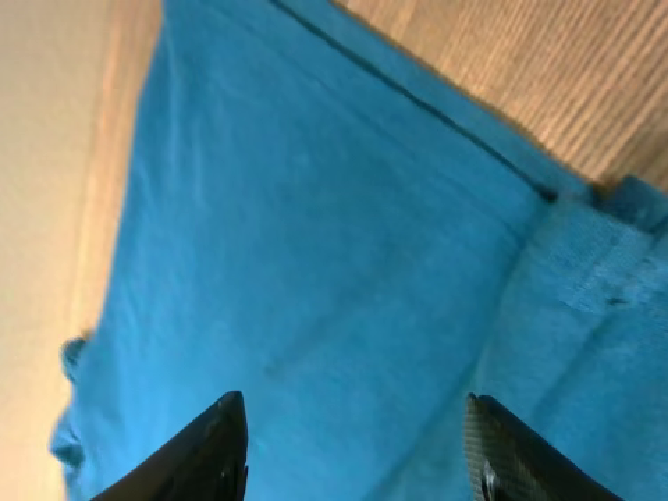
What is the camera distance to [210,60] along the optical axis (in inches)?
11.11

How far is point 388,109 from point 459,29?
0.04 meters

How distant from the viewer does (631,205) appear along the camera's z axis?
134 mm

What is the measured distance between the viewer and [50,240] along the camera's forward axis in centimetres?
46.7

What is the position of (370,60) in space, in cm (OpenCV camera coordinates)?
(1.7, -8.4, 19.8)

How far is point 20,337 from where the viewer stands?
0.52 m

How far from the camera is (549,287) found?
0.507 feet

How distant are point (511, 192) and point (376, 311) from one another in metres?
0.09

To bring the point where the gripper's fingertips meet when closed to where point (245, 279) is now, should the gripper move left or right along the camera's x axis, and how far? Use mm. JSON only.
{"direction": "left", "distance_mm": 60}

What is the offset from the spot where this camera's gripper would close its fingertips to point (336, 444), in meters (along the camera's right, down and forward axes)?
(-0.005, 0.070, 0.148)

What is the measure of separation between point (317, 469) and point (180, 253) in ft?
0.58

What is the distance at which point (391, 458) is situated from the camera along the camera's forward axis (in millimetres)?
216

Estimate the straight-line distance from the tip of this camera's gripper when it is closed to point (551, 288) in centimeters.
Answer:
9.4

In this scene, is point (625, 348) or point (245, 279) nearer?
point (625, 348)

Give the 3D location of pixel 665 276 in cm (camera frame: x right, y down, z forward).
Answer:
(10.1, 0.8, 12.9)

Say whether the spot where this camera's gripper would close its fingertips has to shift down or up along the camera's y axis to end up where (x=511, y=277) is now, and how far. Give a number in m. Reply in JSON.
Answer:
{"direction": "up", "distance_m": 0.024}

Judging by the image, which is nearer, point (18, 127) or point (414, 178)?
point (414, 178)

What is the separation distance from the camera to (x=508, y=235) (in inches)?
6.41

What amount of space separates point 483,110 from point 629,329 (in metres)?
0.09

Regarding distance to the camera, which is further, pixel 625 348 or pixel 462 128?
pixel 462 128

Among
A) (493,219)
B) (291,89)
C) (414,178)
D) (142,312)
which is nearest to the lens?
(493,219)

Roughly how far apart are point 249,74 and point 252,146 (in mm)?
40

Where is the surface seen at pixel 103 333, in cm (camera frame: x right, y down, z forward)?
(-21.9, 7.9, 44.6)

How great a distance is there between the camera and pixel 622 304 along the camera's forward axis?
139mm

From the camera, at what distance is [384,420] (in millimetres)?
217

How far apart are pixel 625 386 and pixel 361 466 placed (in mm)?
139

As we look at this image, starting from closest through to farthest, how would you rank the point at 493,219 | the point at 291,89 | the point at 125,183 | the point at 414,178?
the point at 493,219 → the point at 414,178 → the point at 291,89 → the point at 125,183
